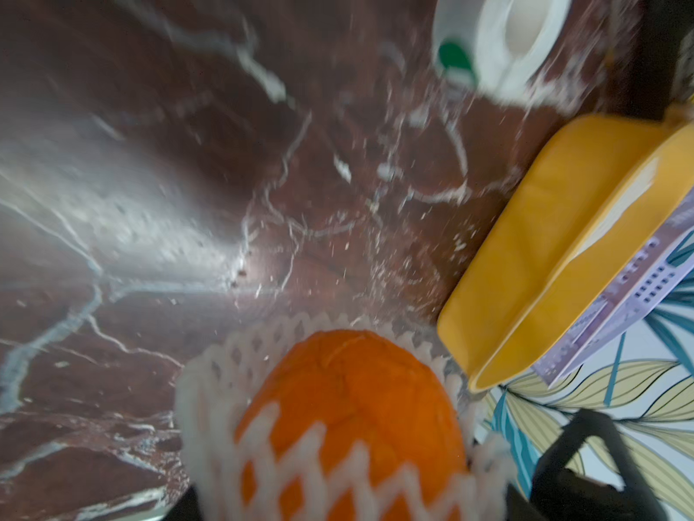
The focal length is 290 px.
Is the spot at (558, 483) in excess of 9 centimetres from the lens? Yes
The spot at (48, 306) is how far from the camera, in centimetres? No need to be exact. About 12 centimetres
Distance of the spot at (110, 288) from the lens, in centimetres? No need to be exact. About 13 centimetres
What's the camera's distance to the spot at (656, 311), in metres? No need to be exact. About 0.55 metres
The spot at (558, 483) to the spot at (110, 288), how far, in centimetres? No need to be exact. About 28 centimetres
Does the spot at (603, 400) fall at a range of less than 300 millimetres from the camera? No
